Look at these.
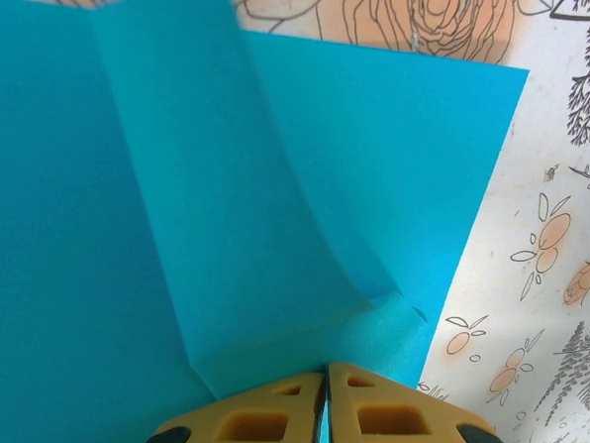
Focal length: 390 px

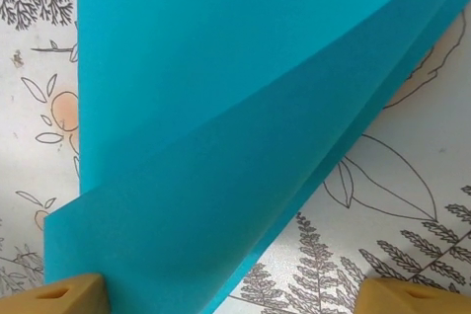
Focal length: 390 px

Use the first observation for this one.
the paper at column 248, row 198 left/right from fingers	1.2 cm to the left.
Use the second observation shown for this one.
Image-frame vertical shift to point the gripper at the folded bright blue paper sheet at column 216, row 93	Up.
